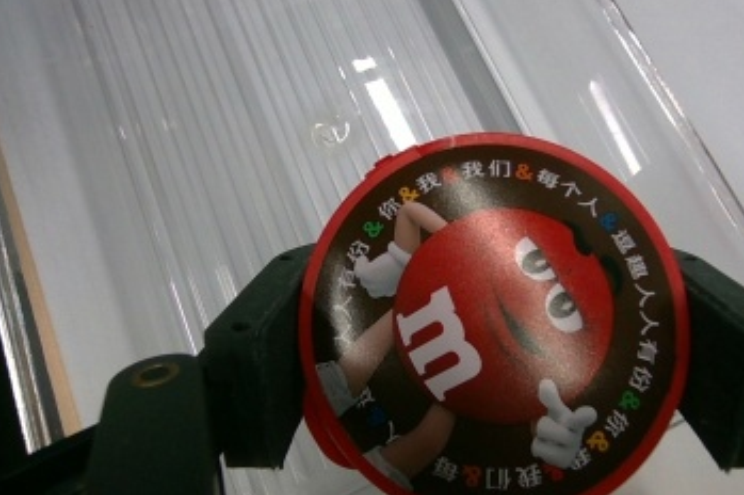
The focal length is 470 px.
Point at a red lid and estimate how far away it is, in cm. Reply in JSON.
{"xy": [493, 316], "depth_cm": 6.6}
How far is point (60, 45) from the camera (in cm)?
18.8
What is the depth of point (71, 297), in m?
0.165
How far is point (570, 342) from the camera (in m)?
0.065
